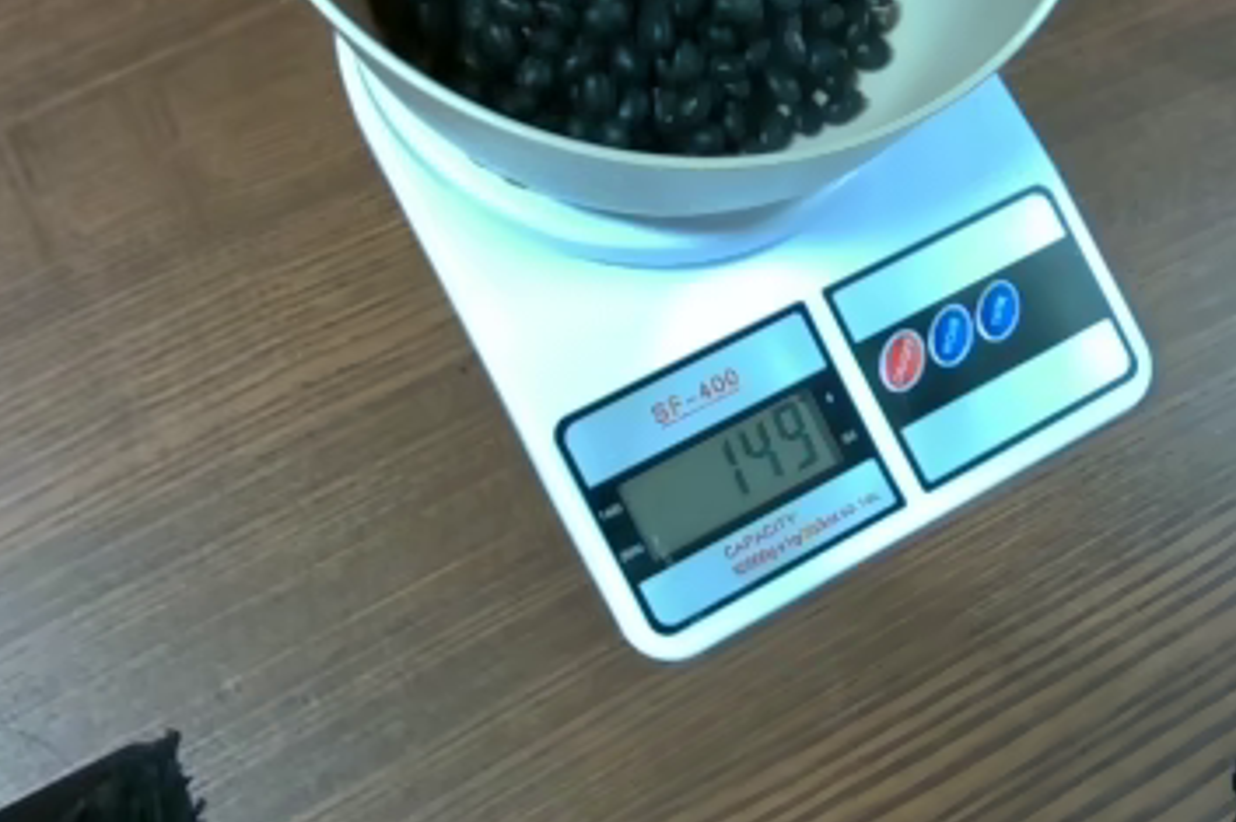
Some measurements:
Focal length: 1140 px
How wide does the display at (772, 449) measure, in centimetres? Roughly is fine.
About 2 cm, judging by the image.
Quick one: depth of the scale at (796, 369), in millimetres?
It's about 274 mm away.
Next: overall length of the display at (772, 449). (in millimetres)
Roughly 50 mm at its longest.
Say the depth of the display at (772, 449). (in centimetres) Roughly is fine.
The camera is 27 cm from the display at (772, 449).
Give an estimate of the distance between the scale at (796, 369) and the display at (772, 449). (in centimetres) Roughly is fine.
It comes to 2 cm.
